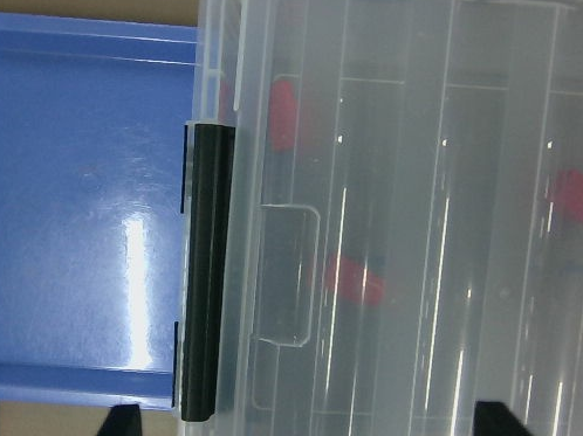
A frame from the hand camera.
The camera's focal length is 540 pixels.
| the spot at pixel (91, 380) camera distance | 486 mm |
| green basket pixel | not found |
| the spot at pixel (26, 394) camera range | 470 mm |
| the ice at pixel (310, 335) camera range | no ice in this image |
